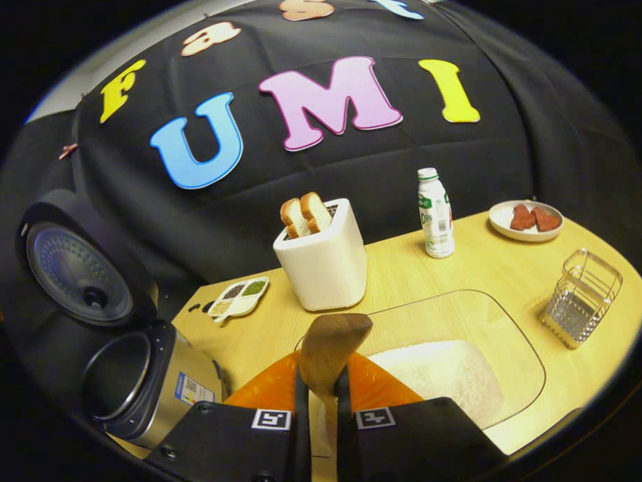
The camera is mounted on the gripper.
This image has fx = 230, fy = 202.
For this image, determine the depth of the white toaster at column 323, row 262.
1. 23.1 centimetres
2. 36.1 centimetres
2. 36.1 centimetres
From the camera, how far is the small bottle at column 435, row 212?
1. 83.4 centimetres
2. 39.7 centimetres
2. 39.7 centimetres
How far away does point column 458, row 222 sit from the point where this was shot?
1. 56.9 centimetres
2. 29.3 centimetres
1. 56.9 centimetres
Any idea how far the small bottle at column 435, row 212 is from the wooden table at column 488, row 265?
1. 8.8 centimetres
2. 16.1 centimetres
2. 16.1 centimetres
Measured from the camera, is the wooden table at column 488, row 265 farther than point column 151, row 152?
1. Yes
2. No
2. No
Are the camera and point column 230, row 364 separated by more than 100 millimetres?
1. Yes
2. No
1. Yes
